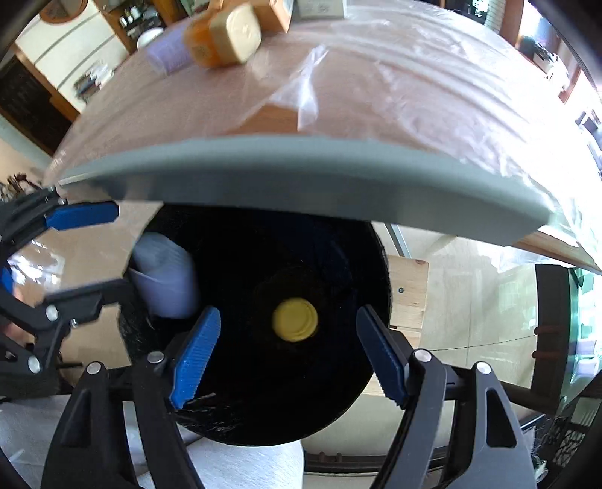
1. Along the viewing direction, how far away is pixel (346, 208)? Tell me briefly.
The depth is 3.4 inches.
2. From the camera, how far is pixel (425, 409)? Tell me briefly.
Its depth is about 1.9 inches.
3. Give me the depth of pixel (141, 102). Tell me briefly.
Pixel (141, 102) sits about 5.4 inches away.
4. Now find how far pixel (383, 99) is from pixel (425, 409). Tell me briefly.
Estimated: 5.2 inches.
5. Estimate how far from the lens pixel (383, 99) is. Tell me briefly.
Roughly 3.6 inches.
6. Please report the distance between the lens and pixel (334, 215). Tell me briefly.
3.7 inches, roughly.
7. the depth at pixel (233, 204)? Tell me briefly.
4.1 inches.
